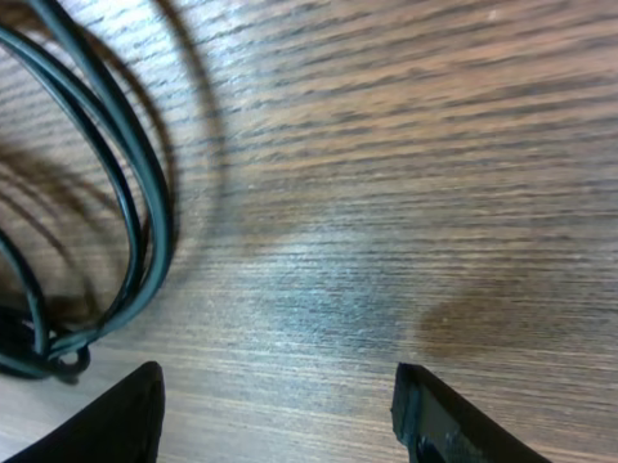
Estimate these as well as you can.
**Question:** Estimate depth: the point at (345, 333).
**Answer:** 4.2 in

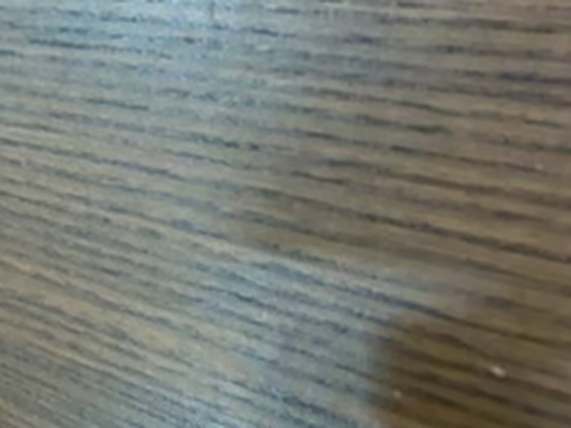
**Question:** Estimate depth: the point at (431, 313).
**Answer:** 3.9 in

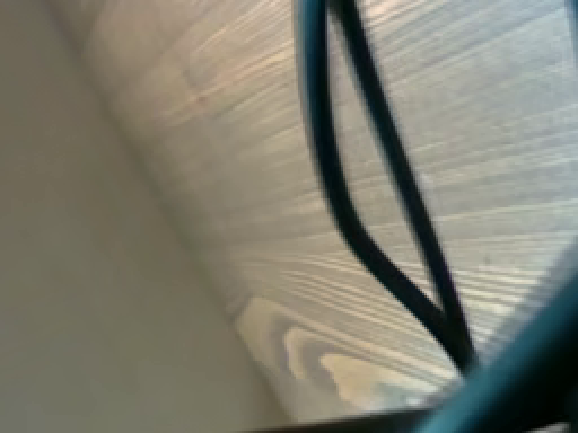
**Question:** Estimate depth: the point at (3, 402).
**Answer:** 28.4 in

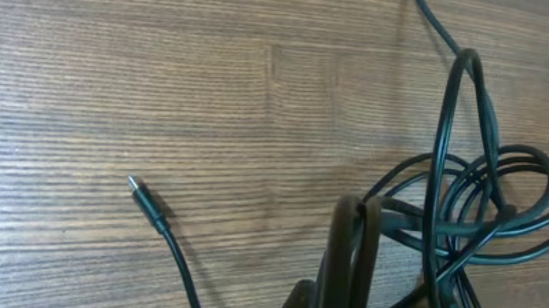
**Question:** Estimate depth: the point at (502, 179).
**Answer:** 10.4 in

